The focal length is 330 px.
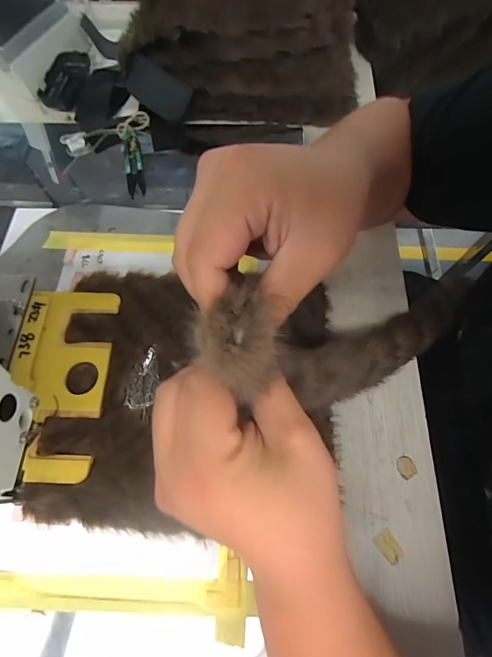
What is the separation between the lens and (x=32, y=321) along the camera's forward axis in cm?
33.8

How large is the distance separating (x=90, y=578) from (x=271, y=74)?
0.58 m

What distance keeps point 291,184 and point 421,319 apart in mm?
256

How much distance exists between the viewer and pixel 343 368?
0.831 feet

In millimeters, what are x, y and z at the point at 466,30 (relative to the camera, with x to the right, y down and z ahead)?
(306, -412, 463)

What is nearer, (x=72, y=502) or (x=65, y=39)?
(x=72, y=502)

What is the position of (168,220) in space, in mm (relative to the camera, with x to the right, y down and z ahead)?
(-94, -131, 404)

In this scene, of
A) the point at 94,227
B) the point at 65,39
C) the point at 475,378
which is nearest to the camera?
the point at 475,378

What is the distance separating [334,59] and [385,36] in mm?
144

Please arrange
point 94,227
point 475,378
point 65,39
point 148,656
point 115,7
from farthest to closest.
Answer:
point 115,7
point 65,39
point 94,227
point 475,378
point 148,656

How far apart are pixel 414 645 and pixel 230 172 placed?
374 millimetres

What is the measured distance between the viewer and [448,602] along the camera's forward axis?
28.6cm

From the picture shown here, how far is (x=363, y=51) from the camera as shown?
0.52 m

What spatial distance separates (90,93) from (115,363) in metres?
0.43

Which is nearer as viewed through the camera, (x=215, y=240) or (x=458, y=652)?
(x=215, y=240)

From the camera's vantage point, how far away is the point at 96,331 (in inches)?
13.33

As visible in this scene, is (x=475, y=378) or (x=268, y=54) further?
(x=268, y=54)

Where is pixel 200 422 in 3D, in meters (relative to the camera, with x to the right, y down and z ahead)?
(-0.020, 0.042, 0.149)

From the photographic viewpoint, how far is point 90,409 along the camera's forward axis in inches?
12.22

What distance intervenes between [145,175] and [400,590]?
51.4cm

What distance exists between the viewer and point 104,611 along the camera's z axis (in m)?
0.26

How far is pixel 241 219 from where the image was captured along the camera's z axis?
144 mm

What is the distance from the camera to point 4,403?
0.21 metres
